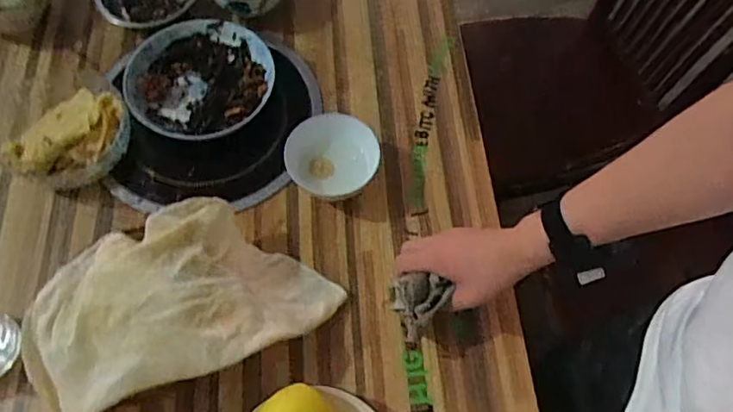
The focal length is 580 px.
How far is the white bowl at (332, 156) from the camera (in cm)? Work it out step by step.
Edge pixels: (283, 156), (381, 156)
Physical span ≈ 12.2 cm
Apparent span = 381 − 283 = 98 px
Depth = focal length × physical span / apparent span = 580 × 12.2 / 98 = 72.2 cm
